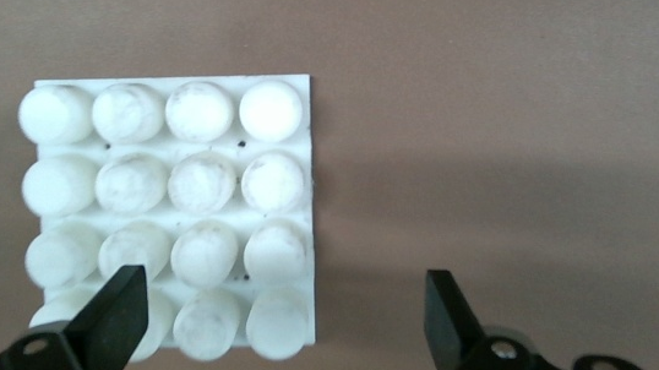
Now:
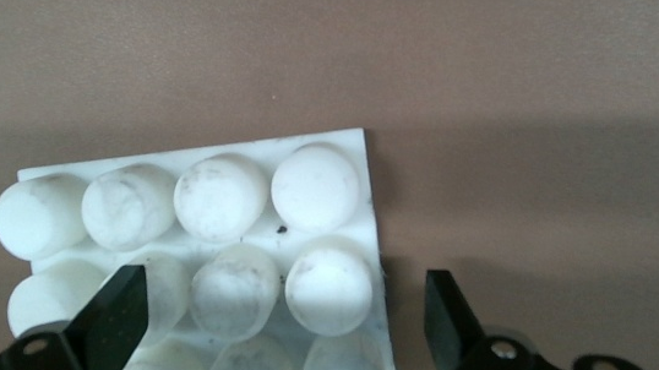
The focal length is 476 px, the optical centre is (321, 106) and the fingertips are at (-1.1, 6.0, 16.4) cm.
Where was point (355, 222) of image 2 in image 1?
[297, 141]
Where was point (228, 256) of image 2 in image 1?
[202, 155]
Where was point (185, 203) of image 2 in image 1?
[175, 111]
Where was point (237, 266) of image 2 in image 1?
[208, 161]
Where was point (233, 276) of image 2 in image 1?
[204, 167]
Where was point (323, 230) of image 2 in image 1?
[274, 141]
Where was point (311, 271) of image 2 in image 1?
[262, 166]
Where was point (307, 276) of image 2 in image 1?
[259, 170]
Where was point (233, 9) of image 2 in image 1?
out of view
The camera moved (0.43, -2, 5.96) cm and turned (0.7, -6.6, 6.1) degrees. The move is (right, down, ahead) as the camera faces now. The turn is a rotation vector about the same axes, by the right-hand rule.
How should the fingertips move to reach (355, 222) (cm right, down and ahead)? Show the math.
Same point in image 1: (297, 141)
Lens distortion: small
Without the rotation = (297, 141) rotated by (-0.7, 6.6, -6.1) degrees = (356, 146)
Disparity in y = 146 - 222 = -76 px
Pixels from centre = 146 - 106 = 40 px
Depth = (focal length * move down - pixels from centre * move ahead) / disparity = (476 * (-2) - 40 * 5.96) / (-76) = (-952 - 238.4) / (-76) = -1190.4 / (-76) = 15.7 cm
Right of the camera = (x - centre x) * depth / focal length = (355 - 321) * 15.7 / 476 = 1.1 cm
Down from the camera = (y - centre y) * depth / focal length = (222 - 106) * 15.7 / 476 = 3.8 cm
Offset = (right, down, depth) - fingertips = (1.1, 3.8, 15.7) - (-1.1, 6.0, 16.4) = (2.2, -2.2, -0.7) cm
Between the fingers? no
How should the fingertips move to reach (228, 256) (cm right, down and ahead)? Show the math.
Same point in image 1: (202, 155)
Lens distortion: small
Without the rotation = (202, 155) rotated by (-0.7, 6.6, -6.1) degrees = (265, 169)
Disparity in y = 169 - 256 = -87 px
Pixels from centre = 169 - 106 = 63 px
Depth = (focal length * move down - pixels from centre * move ahead) / disparity = (476 * (-2) - 63 * 5.96) / (-87) = (-952 - 375.48) / (-87) = -1327.48 / (-87) = 15.3 cm
Right of the camera = (x - centre x) * depth / focal length = (228 - 321) * 15.3 / 476 = -3.0 cm
Down from the camera = (y - centre y) * depth / focal length = (256 - 106) * 15.3 / 476 = 4.8 cm
Offset = (right, down, depth) - fingertips = (-3.0, 4.8, 15.3) - (-1.1, 6.0, 16.4) = (-1.9, -1.2, -1.1) cm
Between the fingers? maybe
